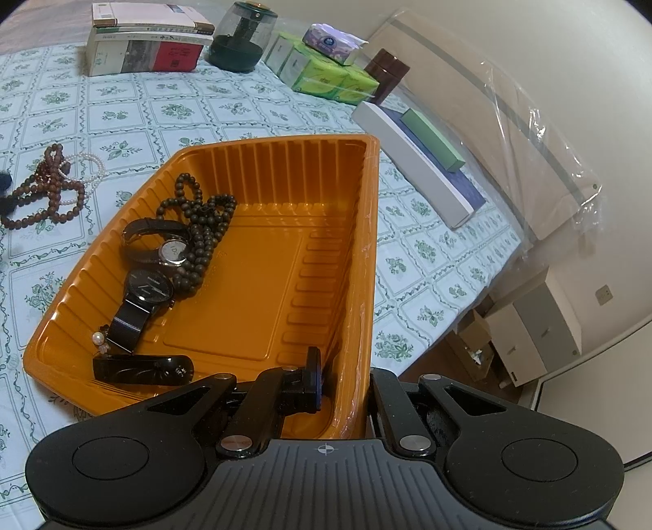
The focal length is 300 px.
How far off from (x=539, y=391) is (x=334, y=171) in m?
1.67

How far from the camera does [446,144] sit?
650 mm

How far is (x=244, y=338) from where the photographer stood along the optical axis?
0.644ft

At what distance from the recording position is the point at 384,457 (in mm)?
51

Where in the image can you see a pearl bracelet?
(87, 171)

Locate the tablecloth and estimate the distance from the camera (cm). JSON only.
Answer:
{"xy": [134, 106], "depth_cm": 31.5}

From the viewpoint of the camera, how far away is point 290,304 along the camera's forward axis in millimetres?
213

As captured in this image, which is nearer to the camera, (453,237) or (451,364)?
(453,237)

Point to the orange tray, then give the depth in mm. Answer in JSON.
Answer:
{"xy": [261, 171], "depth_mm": 276}

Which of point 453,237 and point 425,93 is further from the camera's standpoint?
point 425,93

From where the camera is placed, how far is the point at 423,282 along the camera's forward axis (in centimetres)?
43.2

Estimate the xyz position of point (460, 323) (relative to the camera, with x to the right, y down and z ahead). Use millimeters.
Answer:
(588, 178, 1242)

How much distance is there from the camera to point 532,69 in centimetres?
97.4

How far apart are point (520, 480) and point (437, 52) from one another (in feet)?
6.11

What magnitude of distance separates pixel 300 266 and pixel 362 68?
2.517 ft

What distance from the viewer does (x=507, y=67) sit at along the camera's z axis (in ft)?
3.46

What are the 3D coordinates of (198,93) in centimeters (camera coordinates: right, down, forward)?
(-20.9, -31.1, 39.8)

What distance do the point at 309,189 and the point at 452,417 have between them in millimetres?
255

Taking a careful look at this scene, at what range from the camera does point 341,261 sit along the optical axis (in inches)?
9.10

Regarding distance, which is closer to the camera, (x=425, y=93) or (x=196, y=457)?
(x=196, y=457)
